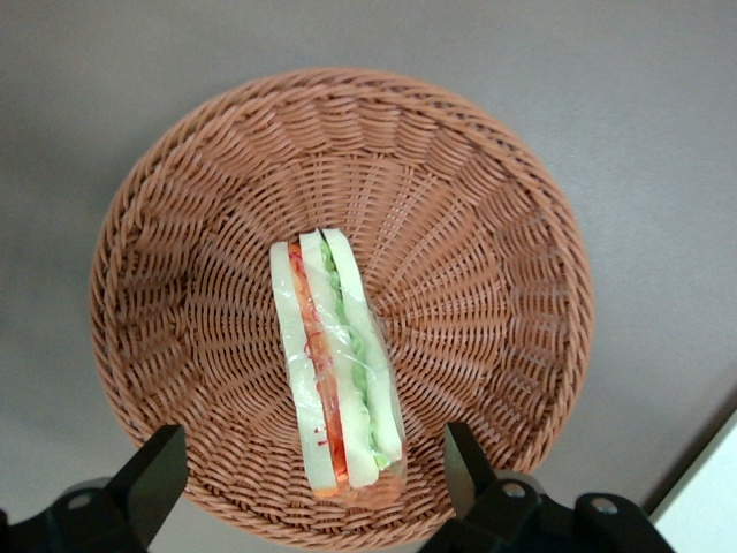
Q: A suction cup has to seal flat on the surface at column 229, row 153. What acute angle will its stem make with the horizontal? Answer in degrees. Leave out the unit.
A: 30
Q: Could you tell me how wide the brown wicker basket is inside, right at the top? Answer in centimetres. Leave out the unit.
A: 27.2
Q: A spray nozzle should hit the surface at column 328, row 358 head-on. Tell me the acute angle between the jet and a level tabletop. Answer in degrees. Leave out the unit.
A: 37
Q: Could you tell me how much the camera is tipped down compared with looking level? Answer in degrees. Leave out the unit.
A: 77
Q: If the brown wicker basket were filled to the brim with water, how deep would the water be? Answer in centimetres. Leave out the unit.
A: 4.4
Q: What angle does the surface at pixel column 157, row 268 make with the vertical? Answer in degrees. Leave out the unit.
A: 25
